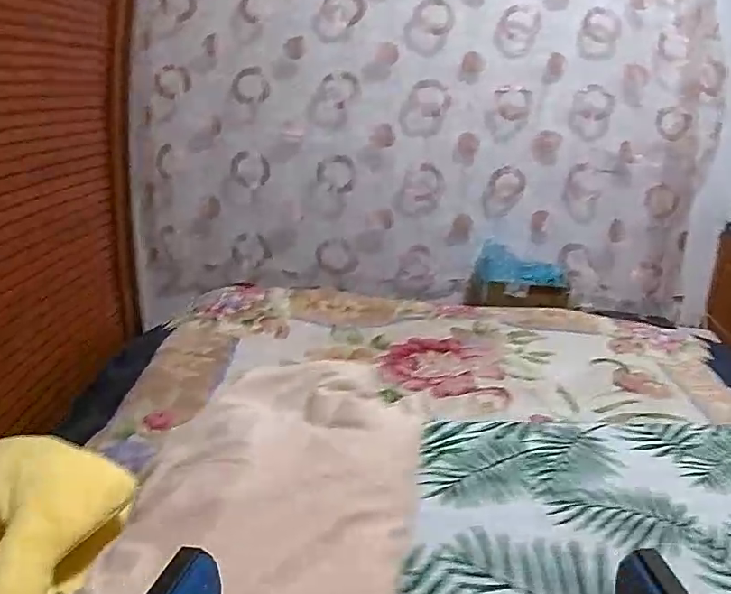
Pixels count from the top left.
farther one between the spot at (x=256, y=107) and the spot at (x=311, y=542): The spot at (x=256, y=107).
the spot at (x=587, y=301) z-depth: 202 cm.
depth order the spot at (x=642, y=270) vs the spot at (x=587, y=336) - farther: The spot at (x=642, y=270).
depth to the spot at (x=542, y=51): 180 cm.
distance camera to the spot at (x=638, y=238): 194 cm.
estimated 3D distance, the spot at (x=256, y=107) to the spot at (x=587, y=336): 135 cm.
